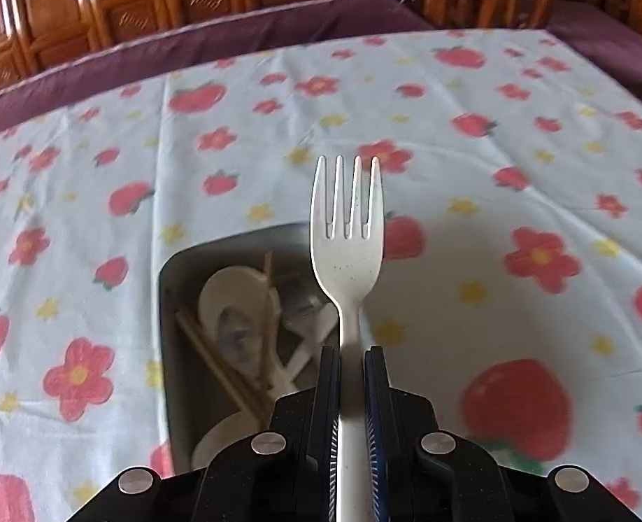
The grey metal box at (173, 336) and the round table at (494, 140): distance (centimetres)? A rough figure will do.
Looks like 38 centimetres.
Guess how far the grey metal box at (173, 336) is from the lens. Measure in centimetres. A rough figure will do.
Its depth is about 27 centimetres.
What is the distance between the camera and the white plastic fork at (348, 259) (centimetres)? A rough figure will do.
Maybe 16 centimetres.
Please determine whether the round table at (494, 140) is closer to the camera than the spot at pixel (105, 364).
No.
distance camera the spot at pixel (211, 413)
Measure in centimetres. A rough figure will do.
I'd say 26 centimetres.
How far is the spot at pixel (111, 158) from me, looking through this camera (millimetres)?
The spot at pixel (111, 158) sits about 458 millimetres away.
